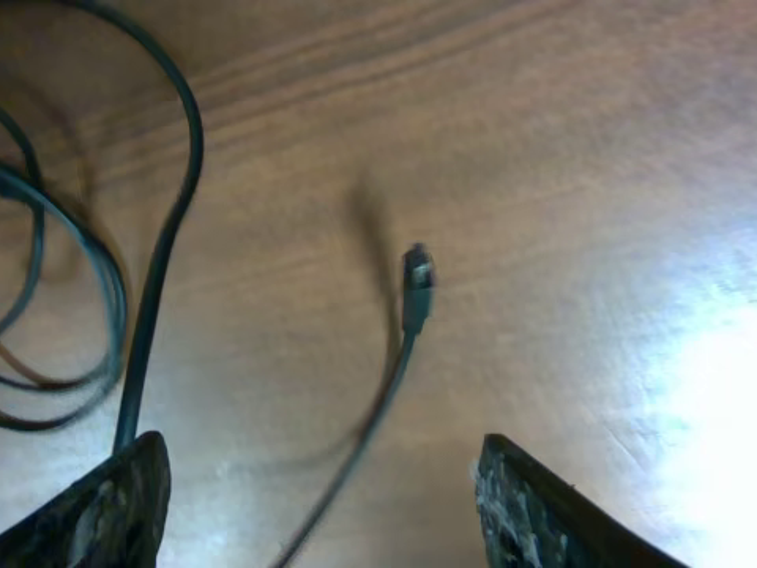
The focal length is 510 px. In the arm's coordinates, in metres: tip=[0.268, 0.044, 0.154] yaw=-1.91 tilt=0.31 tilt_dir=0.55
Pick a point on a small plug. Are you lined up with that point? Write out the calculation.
Small plug: at (417, 283)
Where the gripper would land: (407, 277)
Error right in the picture: about 0.005 m
Error up in the picture: about -0.002 m
Picture right, in the arm's axes = (cos(yaw), sin(yaw)) = (cos(-1.91), sin(-1.91)) = (-0.333, -0.943)
Picture up, in the arm's axes = (-sin(yaw), cos(yaw)) = (0.943, -0.333)
Move = error right * picture right + error up * picture up = 0.005 * (-0.333, -0.943) + (-0.002) * (0.943, -0.333) = (-0.004, -0.004) m
Target = tip + move = (0.268, 0.044) + (-0.004, -0.004) = (0.264, 0.040) m
Distance to move = sqrt((-0.004)^2 + (-0.004)^2) = 0.006 m
Lined up (within 0.02 m)? 0.006 < 0.02, so yes
